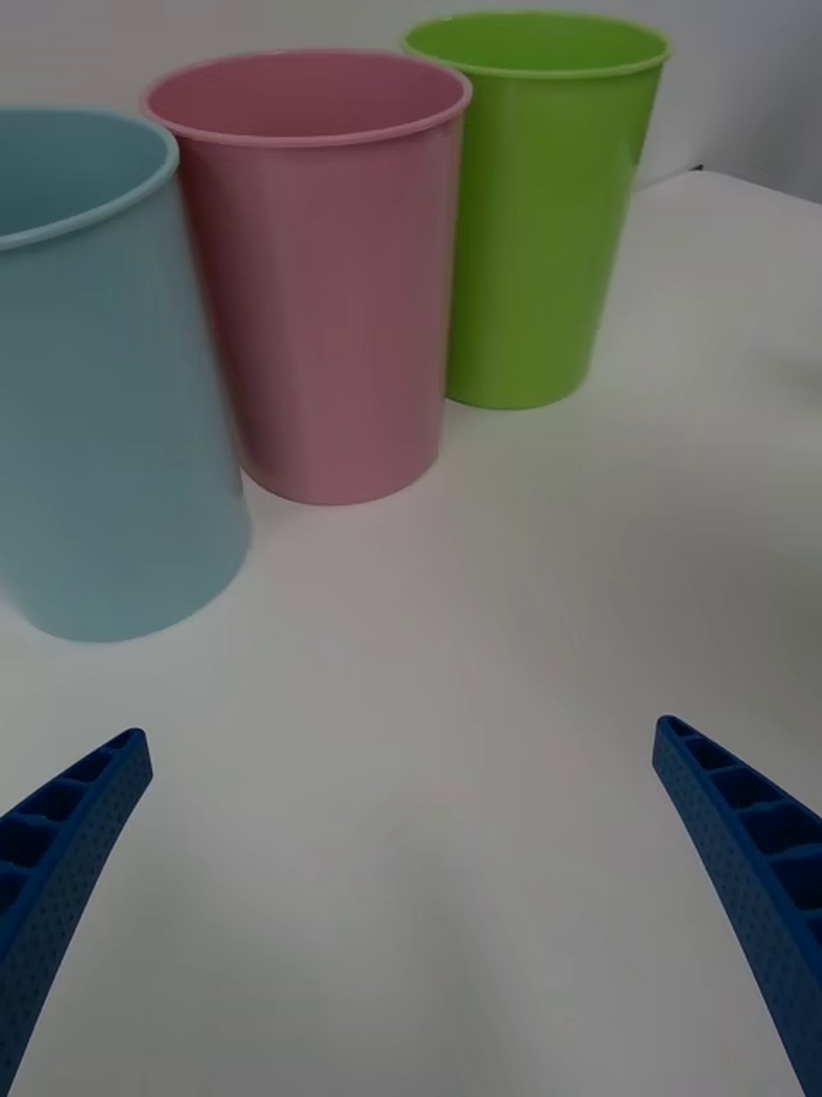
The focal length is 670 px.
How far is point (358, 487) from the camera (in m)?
0.45
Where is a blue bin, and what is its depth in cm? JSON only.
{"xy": [103, 396], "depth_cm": 27.6}
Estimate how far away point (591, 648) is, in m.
0.38
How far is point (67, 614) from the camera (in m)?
0.36
